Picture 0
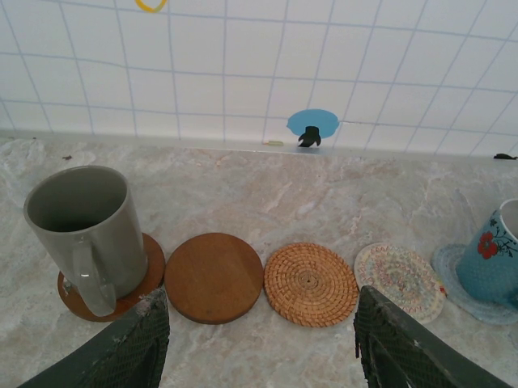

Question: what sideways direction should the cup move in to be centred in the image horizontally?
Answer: left

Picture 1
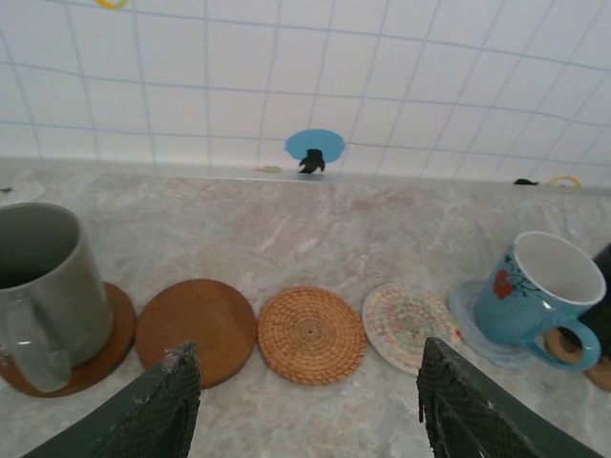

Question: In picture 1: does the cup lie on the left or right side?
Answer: left

